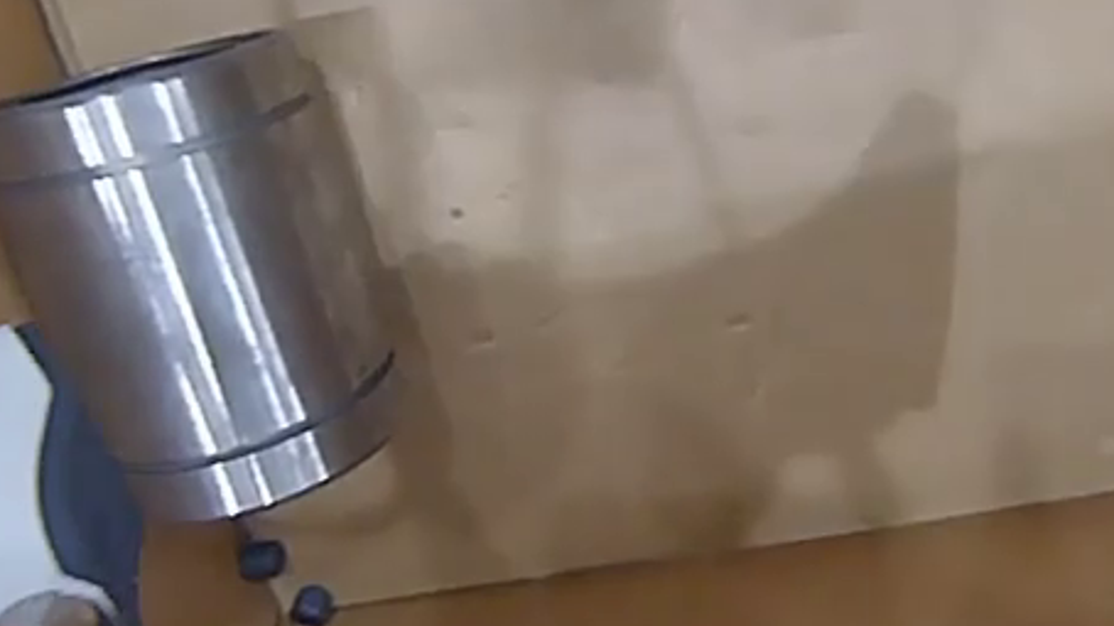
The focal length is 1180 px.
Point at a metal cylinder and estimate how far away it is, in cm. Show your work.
Location: (177, 209)
Edges: (130, 67), (275, 502)
Size in pixels = √((275 − 130)² + (502 − 67)²) = 459 px
Real size ≈ 7.0 cm
Distance from the camera = focal length × real size ÷ size in pixels = 1180 × 7.0 ÷ 459 = 18.0 cm
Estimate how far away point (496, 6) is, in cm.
20.8
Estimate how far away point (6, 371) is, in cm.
10.3
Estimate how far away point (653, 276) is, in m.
0.226
